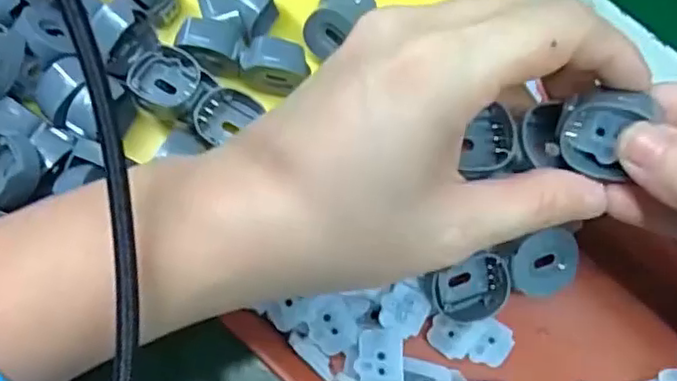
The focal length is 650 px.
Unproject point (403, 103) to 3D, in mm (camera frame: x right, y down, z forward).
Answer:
(16, -21, 158)

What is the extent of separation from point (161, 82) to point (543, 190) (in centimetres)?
15.4

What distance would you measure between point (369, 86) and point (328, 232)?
3.8cm

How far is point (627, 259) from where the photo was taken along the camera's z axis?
0.833 feet

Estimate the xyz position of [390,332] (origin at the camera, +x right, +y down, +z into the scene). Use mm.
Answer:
(19, 51, 234)

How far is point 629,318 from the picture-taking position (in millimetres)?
252

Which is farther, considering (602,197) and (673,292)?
(673,292)

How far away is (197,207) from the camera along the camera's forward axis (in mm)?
169

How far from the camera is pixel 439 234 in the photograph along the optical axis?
17.3cm

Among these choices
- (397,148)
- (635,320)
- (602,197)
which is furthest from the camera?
(635,320)

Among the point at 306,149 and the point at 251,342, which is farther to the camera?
the point at 251,342

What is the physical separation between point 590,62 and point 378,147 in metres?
0.065

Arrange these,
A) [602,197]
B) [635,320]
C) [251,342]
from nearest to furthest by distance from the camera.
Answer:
[602,197]
[251,342]
[635,320]

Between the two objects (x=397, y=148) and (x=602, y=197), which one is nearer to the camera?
(x=397, y=148)

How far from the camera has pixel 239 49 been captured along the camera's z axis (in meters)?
0.263

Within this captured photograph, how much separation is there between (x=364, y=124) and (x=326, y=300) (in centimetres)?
9.0

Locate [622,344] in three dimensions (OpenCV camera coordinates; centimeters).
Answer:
(11.0, 6.0, 25.2)

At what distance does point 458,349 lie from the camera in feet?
0.765

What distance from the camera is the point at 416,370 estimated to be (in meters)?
0.232

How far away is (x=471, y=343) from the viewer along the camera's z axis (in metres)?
0.235

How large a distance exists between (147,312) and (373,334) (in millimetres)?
95

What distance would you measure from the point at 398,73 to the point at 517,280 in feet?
0.360

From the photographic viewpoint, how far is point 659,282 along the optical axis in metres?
0.249
